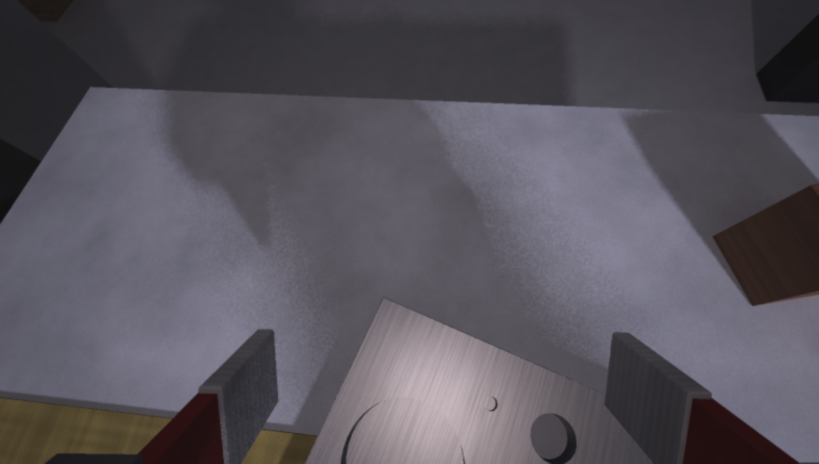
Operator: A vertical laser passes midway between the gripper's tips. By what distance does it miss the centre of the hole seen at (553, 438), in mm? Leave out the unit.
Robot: 51
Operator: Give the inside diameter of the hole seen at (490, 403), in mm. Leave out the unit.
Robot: 6
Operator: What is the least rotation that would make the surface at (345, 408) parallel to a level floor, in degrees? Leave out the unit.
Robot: 0
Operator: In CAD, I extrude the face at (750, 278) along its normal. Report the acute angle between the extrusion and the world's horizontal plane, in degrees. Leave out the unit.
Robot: 0
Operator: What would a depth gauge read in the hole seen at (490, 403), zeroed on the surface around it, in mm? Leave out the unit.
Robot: 6
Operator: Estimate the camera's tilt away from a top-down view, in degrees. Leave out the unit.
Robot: 24
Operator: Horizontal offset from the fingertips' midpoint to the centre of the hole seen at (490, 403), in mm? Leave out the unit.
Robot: 24
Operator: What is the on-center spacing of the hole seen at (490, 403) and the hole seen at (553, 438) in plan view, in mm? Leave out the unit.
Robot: 27
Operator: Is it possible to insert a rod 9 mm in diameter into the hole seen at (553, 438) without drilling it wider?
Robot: Yes.
